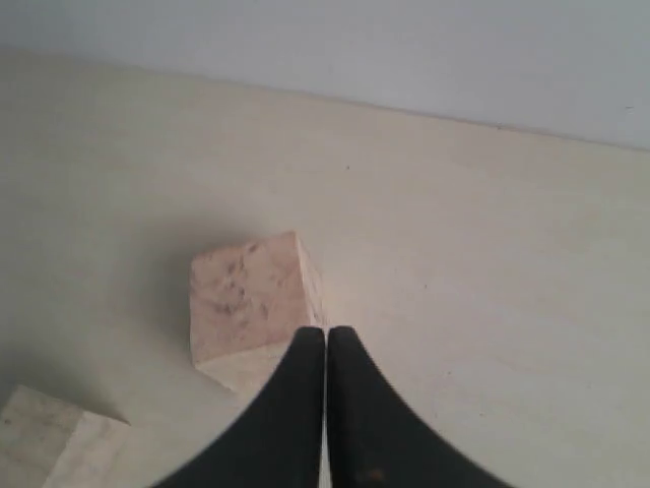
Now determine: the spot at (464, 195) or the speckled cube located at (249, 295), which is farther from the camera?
Probably the spot at (464, 195).
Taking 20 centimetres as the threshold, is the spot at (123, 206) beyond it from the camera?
Yes
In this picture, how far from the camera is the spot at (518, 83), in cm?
I'd estimate 40.1 centimetres.
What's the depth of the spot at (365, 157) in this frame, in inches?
Somewhere near 17.9 inches.
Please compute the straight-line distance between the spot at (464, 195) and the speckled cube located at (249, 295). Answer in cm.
Looks like 20.6 centimetres.
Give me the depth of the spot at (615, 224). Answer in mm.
I'd say 382 millimetres.
